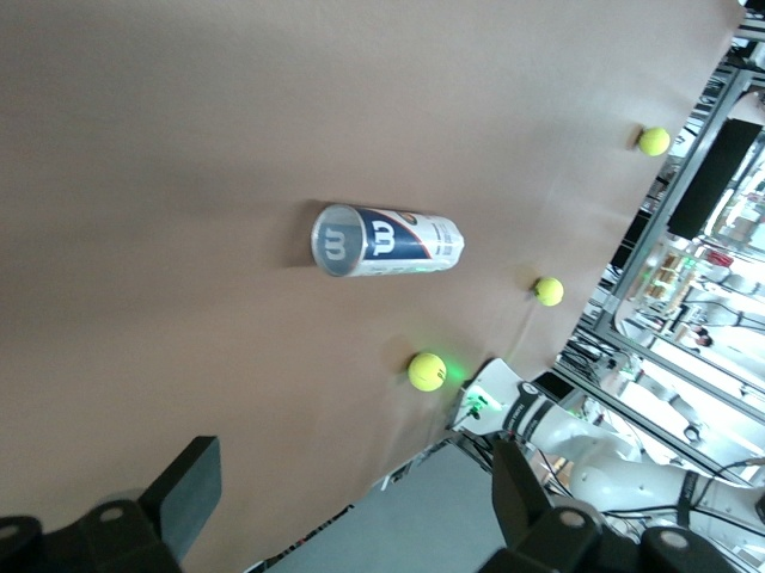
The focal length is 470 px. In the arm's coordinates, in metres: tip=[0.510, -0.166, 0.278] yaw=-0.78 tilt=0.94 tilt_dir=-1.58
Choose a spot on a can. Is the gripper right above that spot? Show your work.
Can: pixel (356, 241)
Spot straight below the gripper: (85, 195)
Error right in the picture ≈ 0.206 m
Error up in the picture ≈ -0.121 m
Picture right, in the arm's axes = (cos(yaw), sin(yaw)) = (cos(-0.78), sin(-0.78)) = (0.711, -0.703)
Picture up, in the arm's axes = (-sin(yaw), cos(yaw)) = (0.703, 0.711)
Move = error right × picture right + error up × picture up = 0.206 × (0.711, -0.703) + (-0.121) × (0.703, 0.711) = (0.061, -0.231) m
Target = tip + move = (0.510, -0.166) + (0.061, -0.231) = (0.571, -0.397) m
Length of the move = √(0.061² + (-0.231)²) = 0.239 m
Lined up (within 0.02 m)? 0.239 ≥ 0.02, so no
